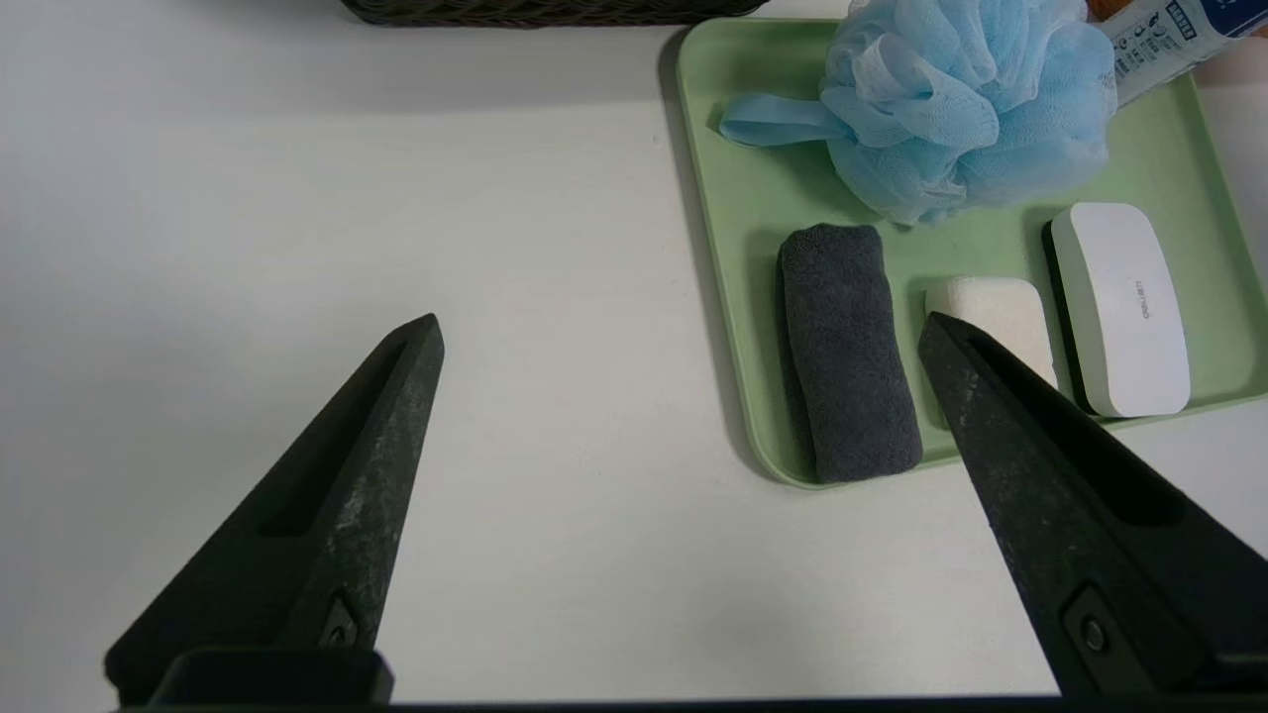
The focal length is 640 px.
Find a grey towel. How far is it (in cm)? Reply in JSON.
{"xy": [846, 391], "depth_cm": 30.3}
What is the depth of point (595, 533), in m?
0.306
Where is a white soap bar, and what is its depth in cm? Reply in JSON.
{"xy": [996, 306], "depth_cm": 34.7}
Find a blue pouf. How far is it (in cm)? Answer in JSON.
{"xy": [971, 98], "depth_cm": 28.0}
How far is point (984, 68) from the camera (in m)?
0.276
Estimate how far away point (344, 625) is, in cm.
7.8
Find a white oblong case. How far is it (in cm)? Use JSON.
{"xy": [1119, 306], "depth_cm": 36.4}
